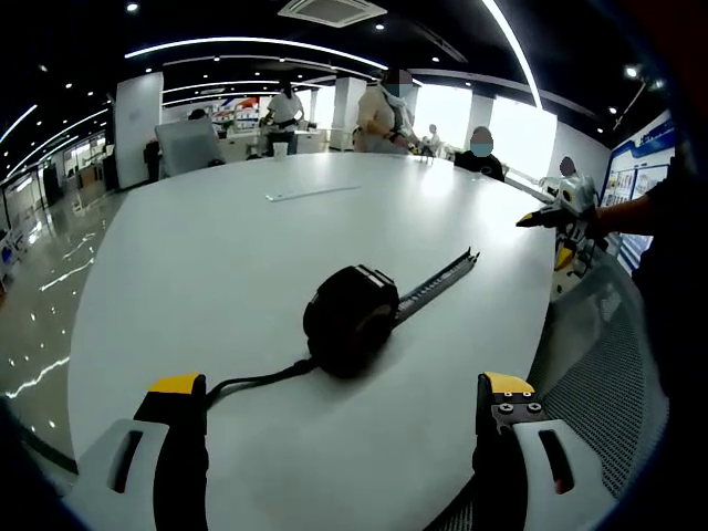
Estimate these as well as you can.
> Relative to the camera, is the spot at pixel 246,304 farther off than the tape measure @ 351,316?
Yes
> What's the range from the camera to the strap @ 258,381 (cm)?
17.9 centimeters
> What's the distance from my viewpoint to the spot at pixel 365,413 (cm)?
17.2 centimeters
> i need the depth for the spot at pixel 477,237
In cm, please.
49.6 centimeters
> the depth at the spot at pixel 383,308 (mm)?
185 millimeters
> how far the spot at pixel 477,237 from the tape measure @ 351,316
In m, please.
0.461 meters
